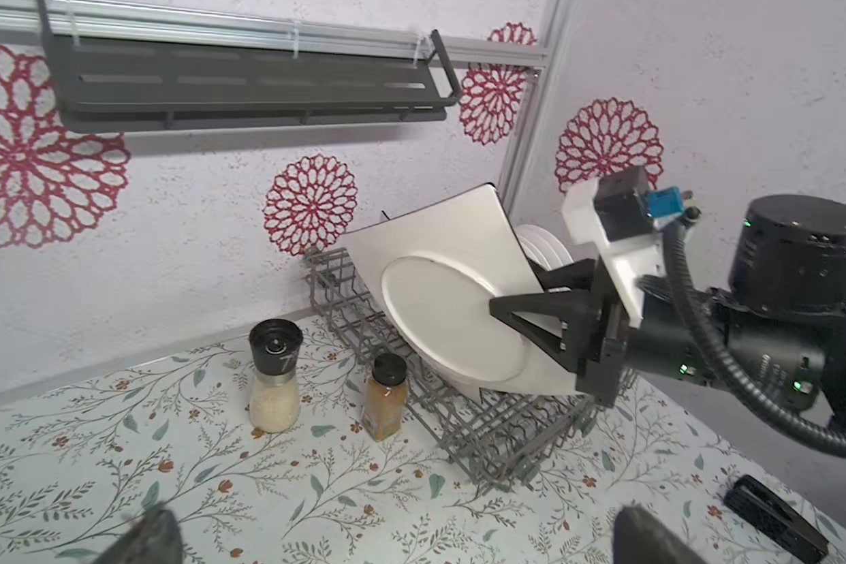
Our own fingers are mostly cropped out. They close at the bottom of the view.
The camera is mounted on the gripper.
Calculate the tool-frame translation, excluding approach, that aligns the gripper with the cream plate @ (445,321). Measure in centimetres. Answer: right 4.4, down 14.1
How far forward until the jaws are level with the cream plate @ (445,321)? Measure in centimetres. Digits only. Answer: 30.0
